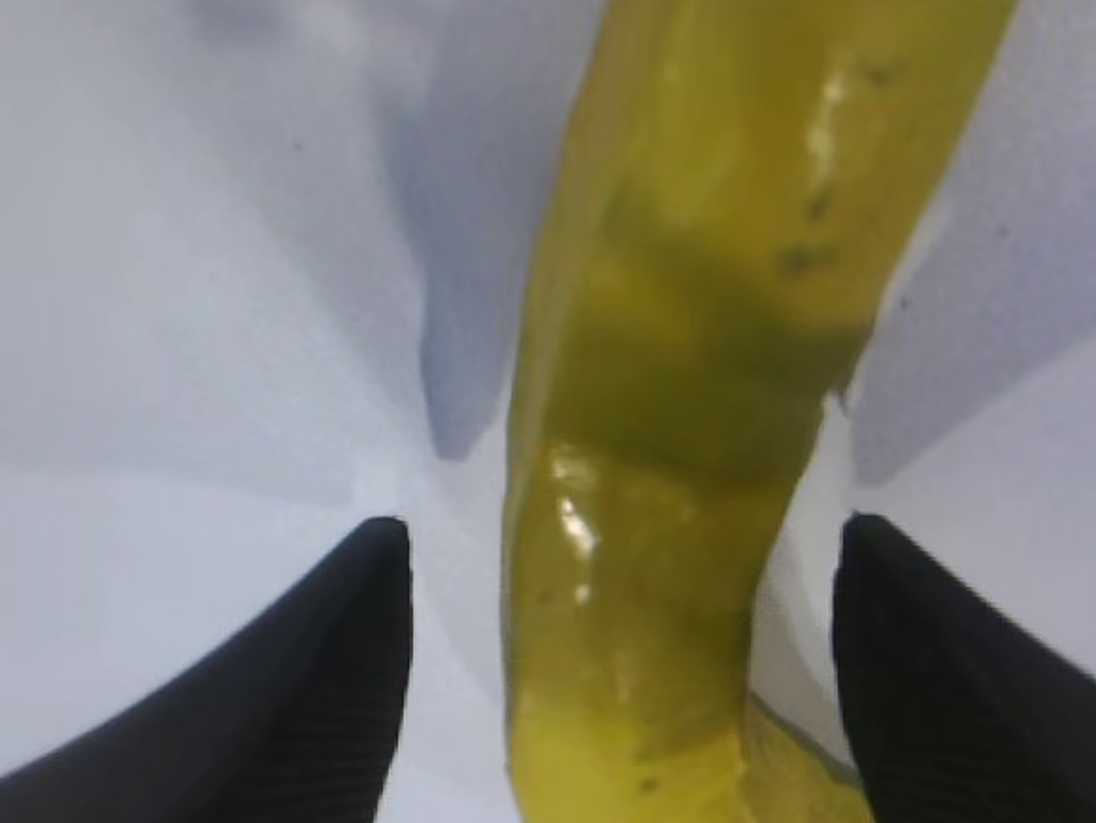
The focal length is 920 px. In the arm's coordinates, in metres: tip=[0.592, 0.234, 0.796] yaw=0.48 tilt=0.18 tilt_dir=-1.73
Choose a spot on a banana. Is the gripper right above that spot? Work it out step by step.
Banana: at (727, 257)
Spot straight below the gripper: (622, 583)
Error right in the image ≈ 0.010 m
Error up in the image ≈ 0.057 m
Image right, in the arm's axes = (cos(yaw), sin(yaw)) = (cos(0.48), sin(0.48)) = (0.887, 0.462)
Image up, in the arm's axes = (-sin(yaw), cos(yaw)) = (-0.462, 0.887)
Move = error right * image right + error up * image up = 0.010 * (0.887, 0.462) + 0.057 * (-0.462, 0.887) = (-0.017, 0.055) m
Goal = tip + move = (0.592, 0.234) + (-0.017, 0.055) = (0.575, 0.289) m
Distance to move = sqrt((-0.017)^2 + 0.055^2) = 0.058 m
Lined up (within 0.02 m)? 0.058 >= 0.02, so no
